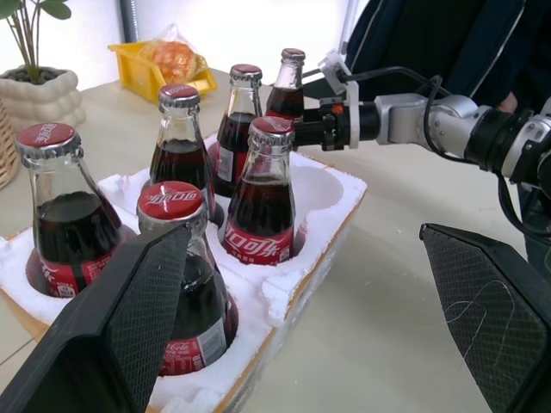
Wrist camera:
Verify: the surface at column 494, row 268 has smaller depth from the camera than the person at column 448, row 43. yes
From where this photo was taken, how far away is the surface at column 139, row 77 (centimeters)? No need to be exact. 64cm
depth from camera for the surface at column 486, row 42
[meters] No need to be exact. 0.74m
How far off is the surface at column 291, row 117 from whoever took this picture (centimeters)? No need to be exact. 41cm
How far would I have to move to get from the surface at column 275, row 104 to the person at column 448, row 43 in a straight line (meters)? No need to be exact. 0.62m
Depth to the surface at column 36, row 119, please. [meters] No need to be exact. 0.50m
